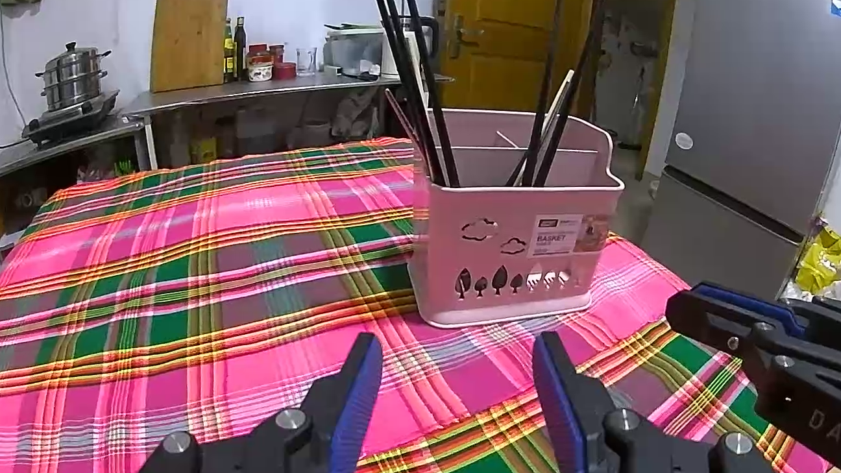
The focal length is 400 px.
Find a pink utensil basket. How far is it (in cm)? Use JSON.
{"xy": [498, 254], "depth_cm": 27.4}
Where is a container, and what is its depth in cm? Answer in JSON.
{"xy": [354, 46], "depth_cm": 140.8}
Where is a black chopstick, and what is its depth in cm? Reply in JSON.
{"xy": [451, 172], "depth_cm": 24.2}
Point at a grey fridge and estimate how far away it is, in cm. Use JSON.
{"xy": [758, 133], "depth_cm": 78.5}
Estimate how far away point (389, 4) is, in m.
0.19
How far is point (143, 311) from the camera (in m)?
0.25
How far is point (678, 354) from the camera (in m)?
0.27
